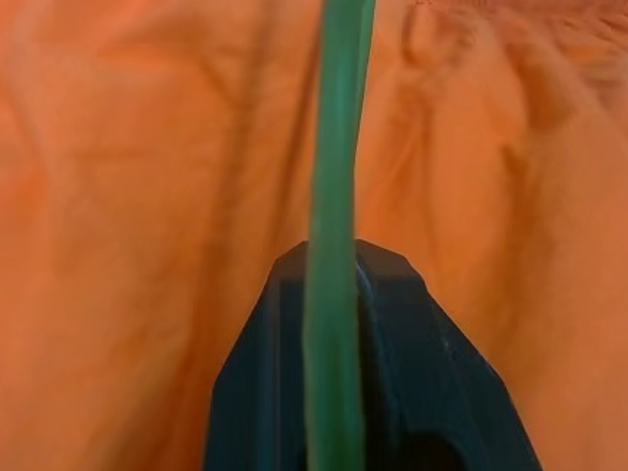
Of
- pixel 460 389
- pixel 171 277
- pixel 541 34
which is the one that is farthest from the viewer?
pixel 541 34

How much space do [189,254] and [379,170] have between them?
0.185ft

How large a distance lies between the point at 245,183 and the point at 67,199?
4.7 cm

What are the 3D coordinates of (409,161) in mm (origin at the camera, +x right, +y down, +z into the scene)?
(26, -21, 159)

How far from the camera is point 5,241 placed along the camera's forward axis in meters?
0.142

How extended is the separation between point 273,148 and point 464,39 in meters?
0.080

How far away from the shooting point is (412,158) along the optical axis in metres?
0.160

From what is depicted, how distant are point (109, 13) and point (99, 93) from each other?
0.128ft

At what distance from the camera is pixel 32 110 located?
0.525 feet

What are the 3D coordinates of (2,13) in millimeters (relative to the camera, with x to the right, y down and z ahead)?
(-107, -76, 186)

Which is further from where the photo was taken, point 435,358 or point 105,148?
point 105,148

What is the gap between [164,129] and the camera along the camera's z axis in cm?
16.2

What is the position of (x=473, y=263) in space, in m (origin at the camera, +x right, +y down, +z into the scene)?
(0.038, 0.006, 0.139)

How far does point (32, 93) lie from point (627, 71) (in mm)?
188

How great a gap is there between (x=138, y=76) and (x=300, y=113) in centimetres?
5.2

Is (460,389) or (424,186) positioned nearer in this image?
(460,389)

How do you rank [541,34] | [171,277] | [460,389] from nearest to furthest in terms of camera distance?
1. [460,389]
2. [171,277]
3. [541,34]

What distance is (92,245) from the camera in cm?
14.1

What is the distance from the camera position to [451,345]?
6.9cm

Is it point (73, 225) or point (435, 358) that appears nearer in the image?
point (435, 358)

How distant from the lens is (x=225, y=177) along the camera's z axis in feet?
0.512

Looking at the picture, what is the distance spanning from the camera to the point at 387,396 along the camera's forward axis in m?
0.064

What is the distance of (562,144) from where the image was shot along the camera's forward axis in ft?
0.511
